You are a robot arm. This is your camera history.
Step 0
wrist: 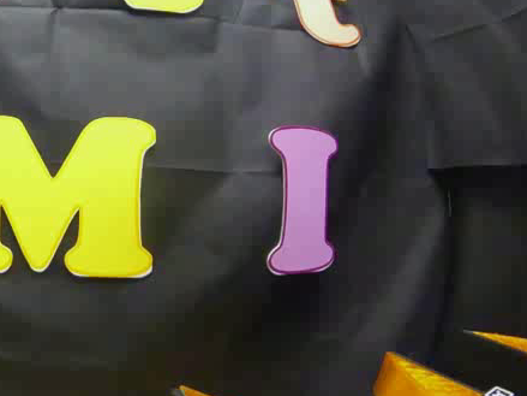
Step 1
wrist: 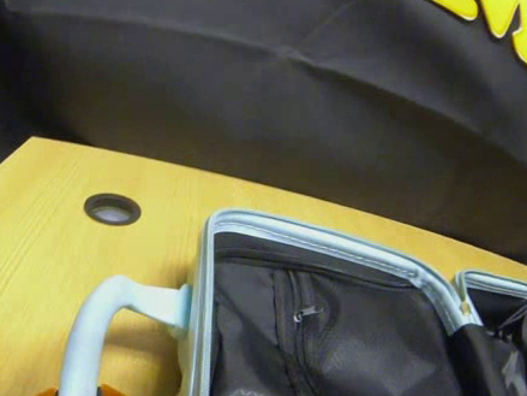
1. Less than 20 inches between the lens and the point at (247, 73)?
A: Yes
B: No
A
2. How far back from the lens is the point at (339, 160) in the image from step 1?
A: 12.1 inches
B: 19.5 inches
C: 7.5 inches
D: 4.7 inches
B
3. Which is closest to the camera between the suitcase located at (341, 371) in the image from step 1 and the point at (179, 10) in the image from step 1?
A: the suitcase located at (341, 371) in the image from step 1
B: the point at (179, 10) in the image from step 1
A
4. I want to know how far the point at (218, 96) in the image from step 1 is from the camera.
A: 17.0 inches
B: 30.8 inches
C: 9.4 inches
A
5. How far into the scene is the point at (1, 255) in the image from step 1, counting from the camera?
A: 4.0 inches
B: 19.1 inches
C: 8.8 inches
C
